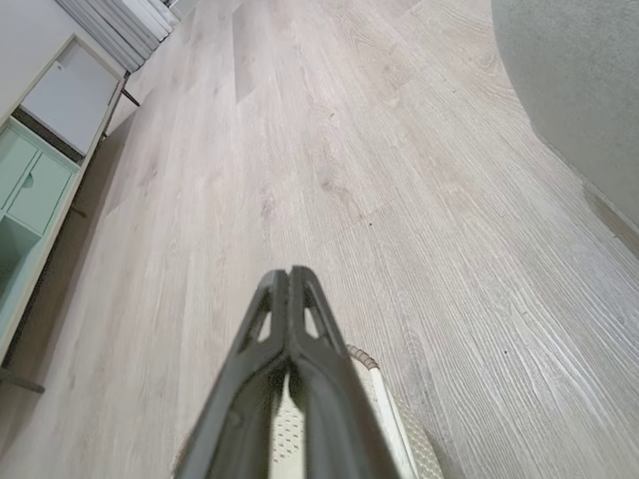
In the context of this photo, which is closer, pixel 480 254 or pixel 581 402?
pixel 581 402

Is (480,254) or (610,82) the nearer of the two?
(610,82)

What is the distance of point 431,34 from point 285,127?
0.45m

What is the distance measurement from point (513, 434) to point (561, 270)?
199 millimetres

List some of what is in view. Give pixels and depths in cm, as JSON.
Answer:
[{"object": "wood floor", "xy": [339, 110], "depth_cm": 113.9}]

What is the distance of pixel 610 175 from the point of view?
37.0 cm

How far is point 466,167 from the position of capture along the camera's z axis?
2.497 ft

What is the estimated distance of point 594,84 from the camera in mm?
311

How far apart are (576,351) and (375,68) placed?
85.3 centimetres

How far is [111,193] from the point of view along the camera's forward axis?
78.85 inches

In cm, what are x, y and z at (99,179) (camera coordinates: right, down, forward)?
(-117.8, -31.8, 233.0)

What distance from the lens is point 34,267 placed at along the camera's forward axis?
4.655 ft

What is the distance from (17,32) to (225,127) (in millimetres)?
2036

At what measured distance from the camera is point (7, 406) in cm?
140.1

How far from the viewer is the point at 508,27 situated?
394 millimetres

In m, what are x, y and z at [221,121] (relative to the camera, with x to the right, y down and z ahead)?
(-0.369, -0.442, 1.655)

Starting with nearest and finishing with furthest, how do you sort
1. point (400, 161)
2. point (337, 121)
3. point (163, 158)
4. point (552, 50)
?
point (552, 50) → point (400, 161) → point (337, 121) → point (163, 158)

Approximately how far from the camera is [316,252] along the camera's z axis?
2.872ft
